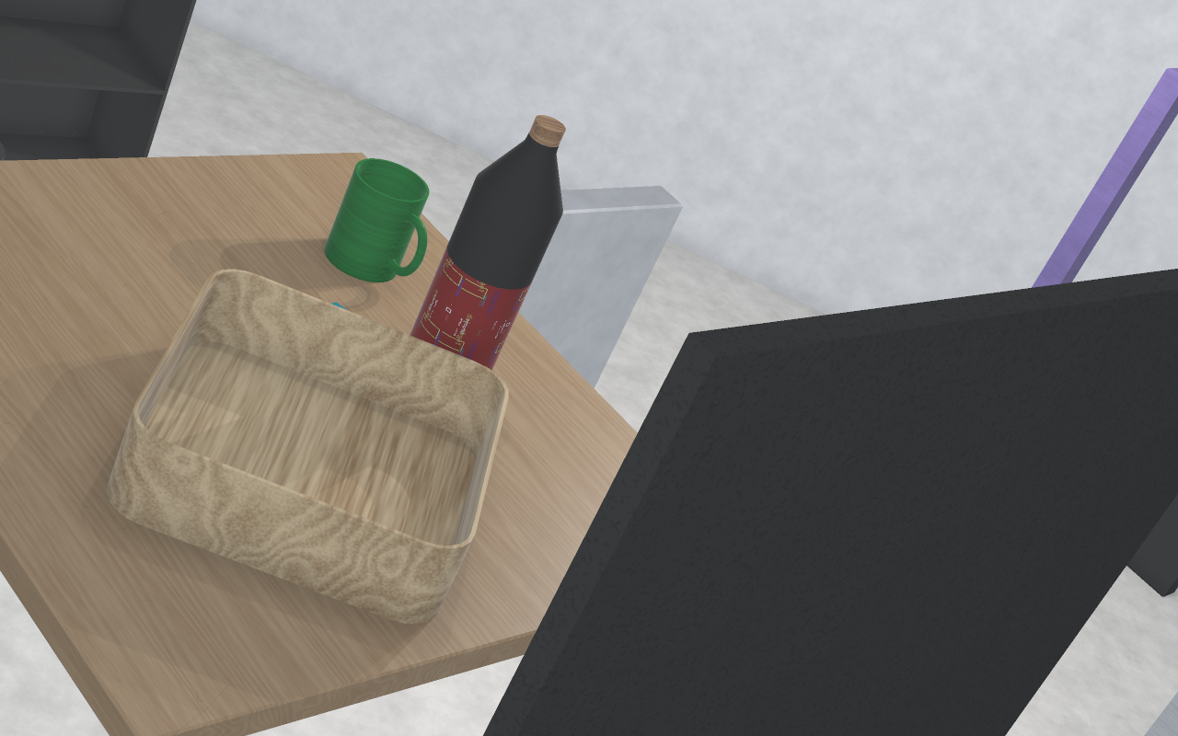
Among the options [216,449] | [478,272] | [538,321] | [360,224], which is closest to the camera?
[216,449]

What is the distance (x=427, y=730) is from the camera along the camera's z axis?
2.807 meters

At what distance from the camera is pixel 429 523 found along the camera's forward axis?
1.649 metres

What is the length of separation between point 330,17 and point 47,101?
62.50 inches

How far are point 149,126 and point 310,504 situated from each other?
150.0cm

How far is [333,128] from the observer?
432.6 centimetres

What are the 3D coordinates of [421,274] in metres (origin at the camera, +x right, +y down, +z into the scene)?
(-0.183, -0.102, 2.014)

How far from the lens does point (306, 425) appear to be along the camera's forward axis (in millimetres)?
1697

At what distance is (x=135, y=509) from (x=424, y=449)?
1.073 feet

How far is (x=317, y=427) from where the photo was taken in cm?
170.2

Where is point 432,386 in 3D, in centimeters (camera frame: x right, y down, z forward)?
(-15.0, 1.8, 175.7)

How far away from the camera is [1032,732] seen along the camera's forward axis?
11.272ft

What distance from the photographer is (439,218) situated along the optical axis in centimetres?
416.8

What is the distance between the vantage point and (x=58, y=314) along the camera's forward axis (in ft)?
5.550

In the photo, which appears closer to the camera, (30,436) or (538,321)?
(30,436)

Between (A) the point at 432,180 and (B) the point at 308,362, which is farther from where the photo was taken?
(A) the point at 432,180

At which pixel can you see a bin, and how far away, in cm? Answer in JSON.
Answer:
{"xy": [317, 438], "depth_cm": 168.8}

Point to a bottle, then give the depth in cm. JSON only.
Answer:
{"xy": [495, 248], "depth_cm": 170.6}

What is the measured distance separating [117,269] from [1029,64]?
2.865 metres
